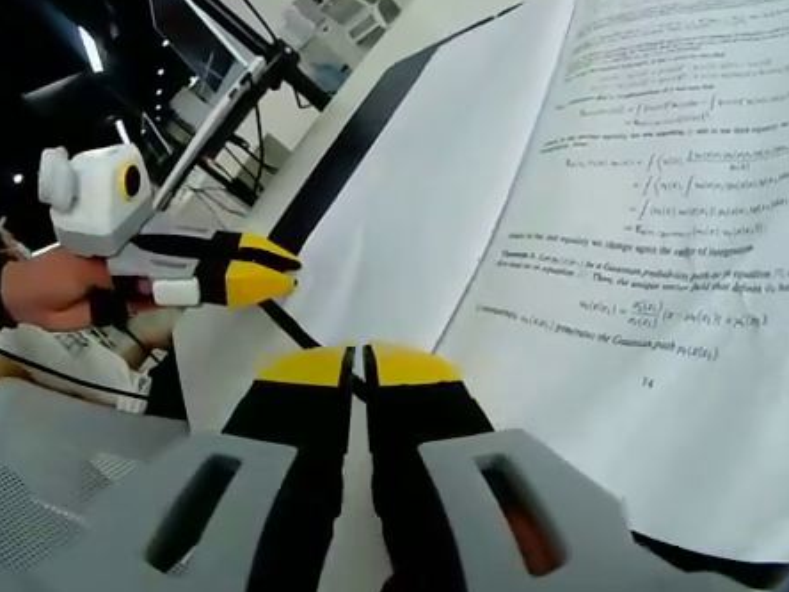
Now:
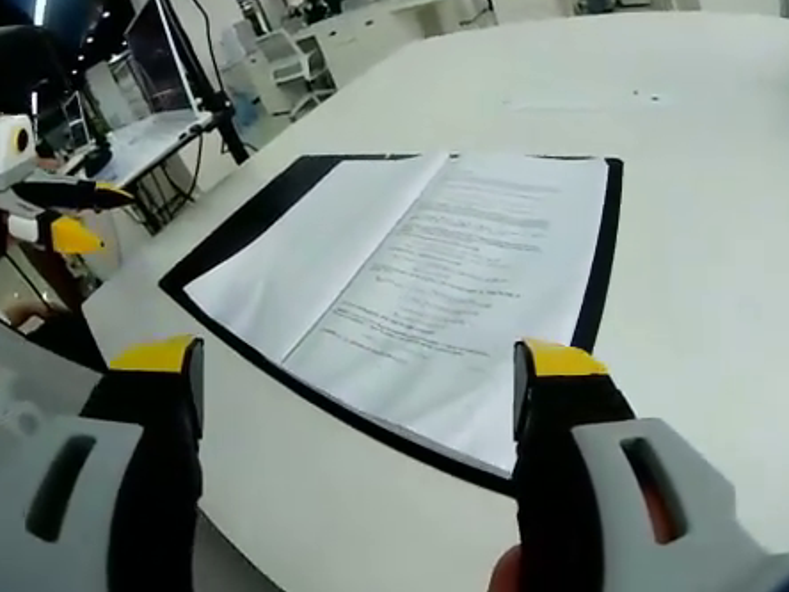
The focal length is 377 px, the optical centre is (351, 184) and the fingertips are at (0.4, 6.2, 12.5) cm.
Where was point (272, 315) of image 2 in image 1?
[381, 298]
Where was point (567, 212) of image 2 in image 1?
out of view
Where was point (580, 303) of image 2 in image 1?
out of view
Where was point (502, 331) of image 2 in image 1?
out of view
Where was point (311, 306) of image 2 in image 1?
[453, 264]
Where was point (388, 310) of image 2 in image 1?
[618, 225]
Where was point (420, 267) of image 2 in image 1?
[639, 117]
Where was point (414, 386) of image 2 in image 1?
[764, 414]
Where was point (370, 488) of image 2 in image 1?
out of view
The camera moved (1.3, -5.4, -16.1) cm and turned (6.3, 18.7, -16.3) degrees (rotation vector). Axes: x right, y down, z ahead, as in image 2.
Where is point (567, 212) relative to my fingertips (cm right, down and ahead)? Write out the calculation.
Same point in image 1: out of view, so can't triangulate
Estimated depth ≈ 28.2 cm
Right of the camera ≈ 18.4 cm
Down from the camera ≈ 2.4 cm
From the fingertips = (right, down, depth) − fingertips = (18.4, 2.4, 28.2) − (0.4, 6.2, 12.5) = (18.0, -3.8, 15.7) cm
If I closed now, would that point be between the fingertips? no
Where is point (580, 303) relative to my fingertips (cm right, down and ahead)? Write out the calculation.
Same point in image 1: out of view, so can't triangulate
Estimated depth ≈ 20.8 cm
Right of the camera ≈ 15.2 cm
Down from the camera ≈ 7.9 cm
From the fingertips = (right, down, depth) − fingertips = (15.2, 7.9, 20.8) − (0.4, 6.2, 12.5) = (14.8, 1.7, 8.3) cm
If I closed now, would that point be between the fingertips? no
